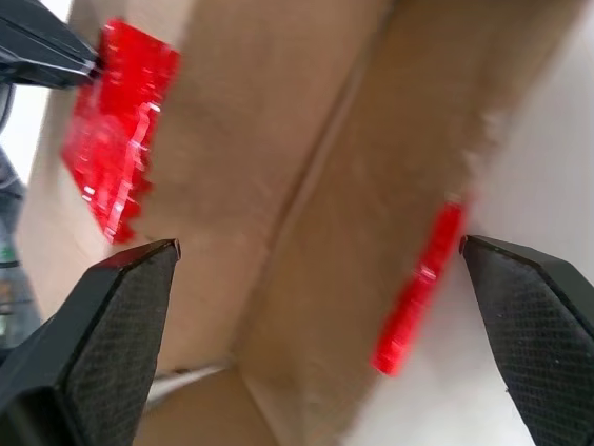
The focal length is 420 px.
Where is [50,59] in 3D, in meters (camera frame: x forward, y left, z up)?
(0.108, 0.065, 0.043)

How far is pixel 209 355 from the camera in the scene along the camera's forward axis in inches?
6.19

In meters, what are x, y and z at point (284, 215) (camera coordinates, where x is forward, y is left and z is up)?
(0.142, 0.004, 0.003)

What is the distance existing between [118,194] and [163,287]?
2.8 centimetres

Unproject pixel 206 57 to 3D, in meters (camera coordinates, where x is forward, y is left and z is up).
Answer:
(0.099, 0.022, 0.040)

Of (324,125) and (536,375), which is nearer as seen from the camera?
(536,375)

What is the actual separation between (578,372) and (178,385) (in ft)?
0.41

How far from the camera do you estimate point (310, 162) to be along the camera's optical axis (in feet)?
0.45

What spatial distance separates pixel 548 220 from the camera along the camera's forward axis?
0.09m

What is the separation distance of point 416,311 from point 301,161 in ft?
0.21

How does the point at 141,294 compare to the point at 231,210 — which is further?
the point at 231,210

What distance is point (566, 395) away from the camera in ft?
0.21

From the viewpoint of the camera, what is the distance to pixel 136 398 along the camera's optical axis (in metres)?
0.07

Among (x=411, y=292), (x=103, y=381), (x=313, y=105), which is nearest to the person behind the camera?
(x=103, y=381)

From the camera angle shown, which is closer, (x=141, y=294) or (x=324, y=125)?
(x=141, y=294)

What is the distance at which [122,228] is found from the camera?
10.6 centimetres

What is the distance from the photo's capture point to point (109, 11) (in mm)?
121

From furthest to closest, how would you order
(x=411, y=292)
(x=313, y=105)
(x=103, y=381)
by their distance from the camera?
(x=313, y=105)
(x=411, y=292)
(x=103, y=381)

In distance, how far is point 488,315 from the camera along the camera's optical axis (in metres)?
0.09

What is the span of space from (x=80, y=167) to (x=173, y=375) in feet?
0.25

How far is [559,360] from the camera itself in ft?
0.22

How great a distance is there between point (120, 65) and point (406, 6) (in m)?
0.08

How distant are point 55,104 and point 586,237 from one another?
0.16 metres
